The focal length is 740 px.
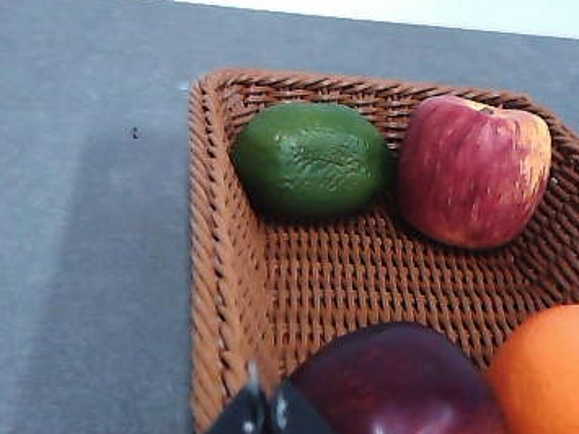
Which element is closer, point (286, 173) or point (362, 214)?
point (286, 173)

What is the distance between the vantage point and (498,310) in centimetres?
33.9

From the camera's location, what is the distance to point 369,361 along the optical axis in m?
0.21

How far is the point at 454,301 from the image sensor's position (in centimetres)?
34.0

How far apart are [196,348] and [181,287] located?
12.5cm

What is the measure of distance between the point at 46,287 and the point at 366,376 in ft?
0.59

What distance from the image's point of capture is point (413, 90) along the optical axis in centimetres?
41.5

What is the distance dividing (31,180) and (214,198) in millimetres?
164

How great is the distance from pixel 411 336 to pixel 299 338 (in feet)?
0.30

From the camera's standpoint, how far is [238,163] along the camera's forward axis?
355mm

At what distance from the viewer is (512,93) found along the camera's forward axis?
421 millimetres

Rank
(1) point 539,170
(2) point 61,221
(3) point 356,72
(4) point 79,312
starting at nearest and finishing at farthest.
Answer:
(4) point 79,312, (1) point 539,170, (2) point 61,221, (3) point 356,72

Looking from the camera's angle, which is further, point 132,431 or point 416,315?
point 416,315

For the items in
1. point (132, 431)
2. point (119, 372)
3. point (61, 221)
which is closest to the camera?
point (132, 431)

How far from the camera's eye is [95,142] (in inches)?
17.59

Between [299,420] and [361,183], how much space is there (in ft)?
0.84

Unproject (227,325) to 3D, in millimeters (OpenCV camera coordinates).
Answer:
(-19, 33, 221)

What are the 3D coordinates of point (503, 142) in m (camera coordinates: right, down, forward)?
(0.096, -0.033, 0.337)

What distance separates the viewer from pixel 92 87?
1.691ft

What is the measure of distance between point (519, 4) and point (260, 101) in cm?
44.2

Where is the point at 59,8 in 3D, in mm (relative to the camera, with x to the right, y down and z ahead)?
(-201, -182, 648)

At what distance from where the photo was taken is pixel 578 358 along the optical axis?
227mm
